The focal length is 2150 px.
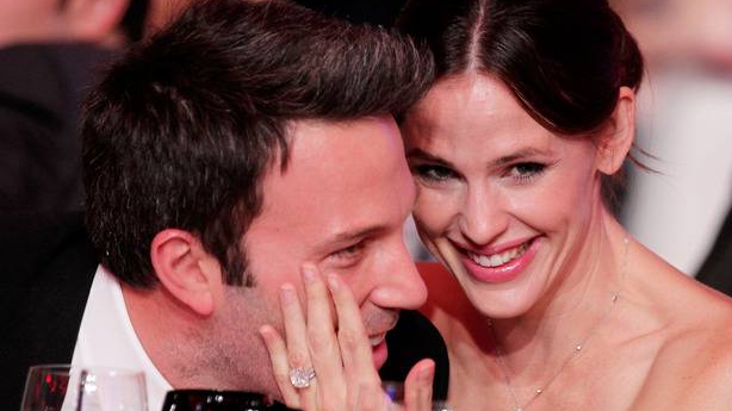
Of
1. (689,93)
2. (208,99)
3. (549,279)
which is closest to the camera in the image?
(208,99)

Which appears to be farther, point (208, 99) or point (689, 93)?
point (689, 93)

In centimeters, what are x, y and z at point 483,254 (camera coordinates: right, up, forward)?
(24, -10, 445)

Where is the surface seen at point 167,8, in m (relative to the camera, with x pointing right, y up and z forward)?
(-0.42, 0.42, 4.55)

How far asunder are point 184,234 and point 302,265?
231 mm

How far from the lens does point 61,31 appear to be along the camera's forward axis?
30.9ft

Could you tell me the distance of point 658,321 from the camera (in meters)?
4.55

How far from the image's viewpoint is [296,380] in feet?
12.8

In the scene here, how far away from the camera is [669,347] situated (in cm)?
440

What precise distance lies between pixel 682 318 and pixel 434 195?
1.87 ft

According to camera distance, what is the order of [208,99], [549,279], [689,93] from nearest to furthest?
[208,99] → [549,279] → [689,93]

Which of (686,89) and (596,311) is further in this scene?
(686,89)

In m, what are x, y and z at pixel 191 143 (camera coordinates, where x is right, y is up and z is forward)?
(-0.31, 0.11, 3.82)

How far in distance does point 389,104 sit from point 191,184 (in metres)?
0.40

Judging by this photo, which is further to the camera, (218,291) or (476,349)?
(476,349)

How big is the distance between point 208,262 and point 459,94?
59 cm

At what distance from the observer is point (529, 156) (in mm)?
4164

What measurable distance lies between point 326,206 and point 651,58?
5149 millimetres

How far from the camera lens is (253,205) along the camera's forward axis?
3.86 metres

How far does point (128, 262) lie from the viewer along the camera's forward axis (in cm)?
412

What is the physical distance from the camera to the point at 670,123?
29.4 feet

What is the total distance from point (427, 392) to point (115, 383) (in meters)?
0.42

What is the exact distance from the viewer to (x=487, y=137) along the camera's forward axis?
4.12 metres
